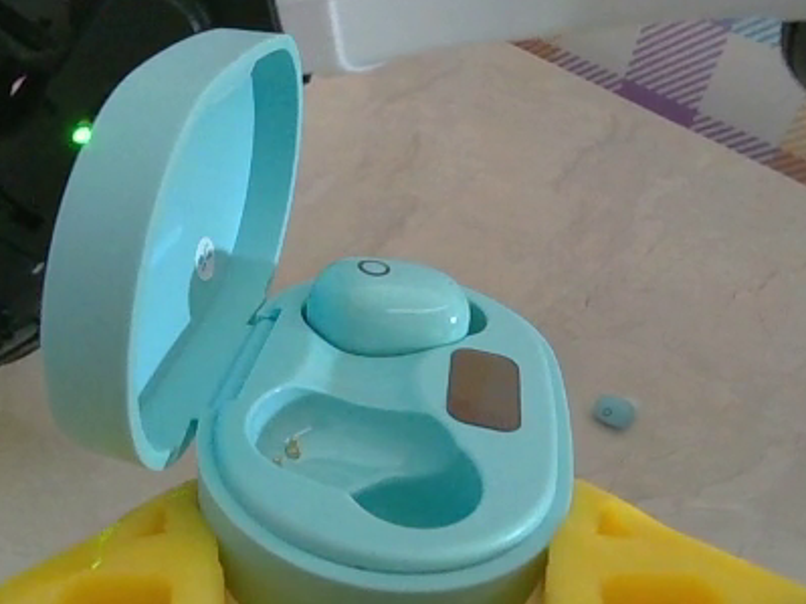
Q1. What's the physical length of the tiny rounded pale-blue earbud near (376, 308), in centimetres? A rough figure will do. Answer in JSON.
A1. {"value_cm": 2}

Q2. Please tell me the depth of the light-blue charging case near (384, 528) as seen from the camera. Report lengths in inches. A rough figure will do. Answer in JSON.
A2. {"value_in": 3}

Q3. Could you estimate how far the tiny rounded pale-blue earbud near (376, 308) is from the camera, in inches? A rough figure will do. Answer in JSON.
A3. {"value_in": 4}

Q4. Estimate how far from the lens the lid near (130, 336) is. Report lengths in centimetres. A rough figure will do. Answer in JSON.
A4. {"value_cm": 6}

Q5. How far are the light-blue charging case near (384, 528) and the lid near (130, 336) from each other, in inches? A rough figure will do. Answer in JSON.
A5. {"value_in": 1}

